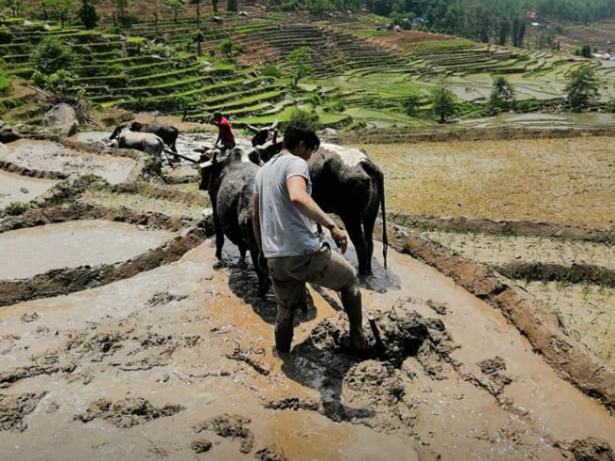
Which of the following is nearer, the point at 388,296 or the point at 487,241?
the point at 388,296

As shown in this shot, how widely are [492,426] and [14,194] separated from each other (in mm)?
10273

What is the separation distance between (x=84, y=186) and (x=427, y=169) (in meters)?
7.05

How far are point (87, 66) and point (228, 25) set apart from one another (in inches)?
1103

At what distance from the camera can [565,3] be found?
44.8m

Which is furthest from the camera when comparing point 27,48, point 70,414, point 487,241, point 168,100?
point 168,100

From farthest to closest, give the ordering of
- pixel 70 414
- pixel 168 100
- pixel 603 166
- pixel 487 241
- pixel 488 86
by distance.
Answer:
1. pixel 488 86
2. pixel 168 100
3. pixel 603 166
4. pixel 487 241
5. pixel 70 414

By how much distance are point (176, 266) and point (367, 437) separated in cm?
376

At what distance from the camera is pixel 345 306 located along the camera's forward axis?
3860 mm

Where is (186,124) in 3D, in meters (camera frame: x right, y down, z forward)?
(-4.32, -3.78, 18.92)

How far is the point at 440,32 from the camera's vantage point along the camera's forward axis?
6615 centimetres

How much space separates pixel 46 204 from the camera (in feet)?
31.1

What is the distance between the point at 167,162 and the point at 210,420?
39.1 feet

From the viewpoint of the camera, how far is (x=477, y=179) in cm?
1037

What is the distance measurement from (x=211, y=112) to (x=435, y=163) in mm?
13467

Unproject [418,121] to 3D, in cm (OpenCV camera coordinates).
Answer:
(333, -327, 1600)

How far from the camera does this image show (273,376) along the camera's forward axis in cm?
407

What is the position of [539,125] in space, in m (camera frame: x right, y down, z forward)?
(5.88, -2.67, 13.54)

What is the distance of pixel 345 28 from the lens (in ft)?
208

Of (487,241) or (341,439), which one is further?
(487,241)

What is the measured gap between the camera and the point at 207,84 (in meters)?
23.0

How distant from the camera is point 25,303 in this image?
5424 millimetres

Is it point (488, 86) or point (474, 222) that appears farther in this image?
point (488, 86)
